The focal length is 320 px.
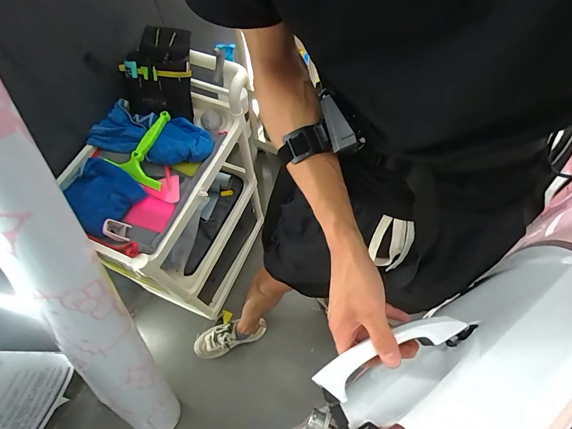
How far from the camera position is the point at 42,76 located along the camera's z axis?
58.2cm

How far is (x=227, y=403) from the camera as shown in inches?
47.98

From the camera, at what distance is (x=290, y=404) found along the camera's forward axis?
125.5 cm

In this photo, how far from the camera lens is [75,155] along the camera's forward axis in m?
0.773

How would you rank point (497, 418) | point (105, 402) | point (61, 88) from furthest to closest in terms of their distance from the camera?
1. point (105, 402)
2. point (61, 88)
3. point (497, 418)

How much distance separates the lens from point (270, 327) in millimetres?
1312

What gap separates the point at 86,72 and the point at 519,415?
2.974 ft

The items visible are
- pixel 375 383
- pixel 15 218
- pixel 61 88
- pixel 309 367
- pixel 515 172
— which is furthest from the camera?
pixel 309 367

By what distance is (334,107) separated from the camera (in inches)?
14.50

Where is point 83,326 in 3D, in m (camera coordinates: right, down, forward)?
(-0.446, 0.247, 0.711)

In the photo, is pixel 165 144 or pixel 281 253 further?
pixel 165 144

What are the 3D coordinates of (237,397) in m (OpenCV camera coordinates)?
(-0.184, 0.693, 1.233)

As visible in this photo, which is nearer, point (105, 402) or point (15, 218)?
point (15, 218)

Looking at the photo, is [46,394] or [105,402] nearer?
[46,394]

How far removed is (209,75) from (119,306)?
626 millimetres

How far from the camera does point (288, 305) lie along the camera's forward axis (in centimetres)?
134.0

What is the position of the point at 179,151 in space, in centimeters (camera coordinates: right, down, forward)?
(-25.8, -15.2, 78.0)

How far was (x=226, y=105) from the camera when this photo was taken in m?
0.915

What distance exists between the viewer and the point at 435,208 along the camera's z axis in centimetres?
39.1

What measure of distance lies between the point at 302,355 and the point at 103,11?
4.257ft

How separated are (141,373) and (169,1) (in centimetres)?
97.4

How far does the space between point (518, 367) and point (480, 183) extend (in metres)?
0.195

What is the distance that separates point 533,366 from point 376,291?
137 millimetres
